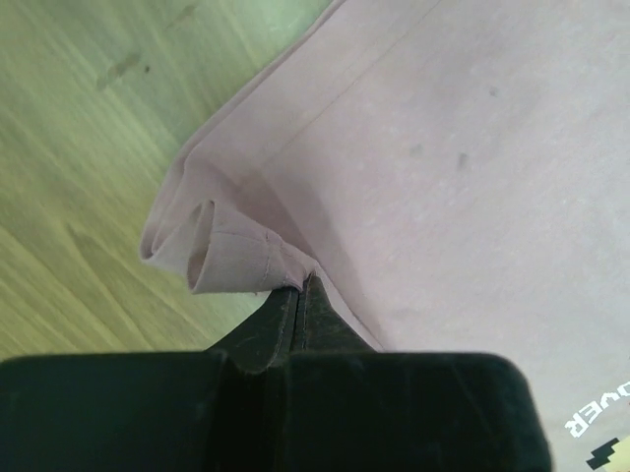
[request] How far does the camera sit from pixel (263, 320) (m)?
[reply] 0.098 m, roughly.
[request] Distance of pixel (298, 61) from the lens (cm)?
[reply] Looks like 15.9 cm.
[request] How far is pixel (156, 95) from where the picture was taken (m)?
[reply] 0.159 m, roughly.
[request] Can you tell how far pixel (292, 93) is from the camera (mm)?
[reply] Close to 163 mm.
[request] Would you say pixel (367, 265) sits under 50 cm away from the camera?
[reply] Yes
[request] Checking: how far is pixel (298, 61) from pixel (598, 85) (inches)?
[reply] roughly 5.5 in
